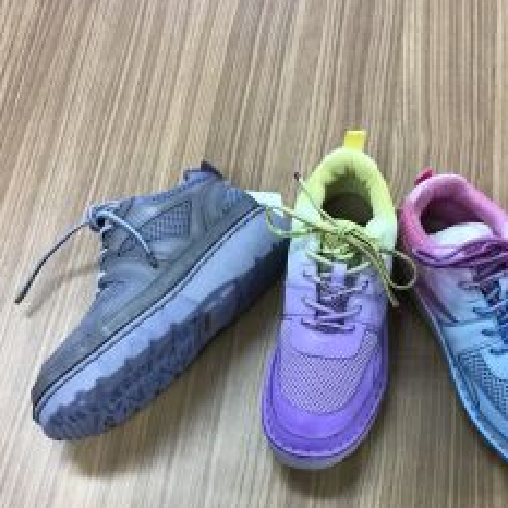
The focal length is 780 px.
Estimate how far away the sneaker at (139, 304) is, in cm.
67.9
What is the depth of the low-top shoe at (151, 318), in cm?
67.9
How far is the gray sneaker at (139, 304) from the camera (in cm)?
67.9
